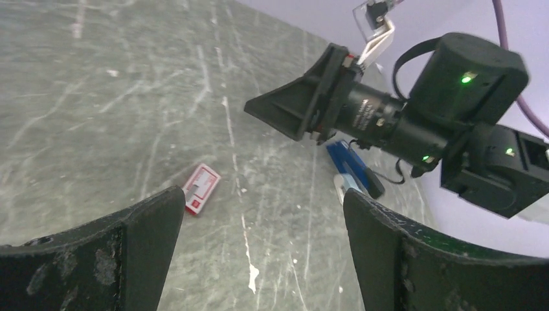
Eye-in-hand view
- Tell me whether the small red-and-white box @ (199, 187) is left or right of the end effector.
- left
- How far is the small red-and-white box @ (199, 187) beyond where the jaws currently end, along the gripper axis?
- 5.3 in
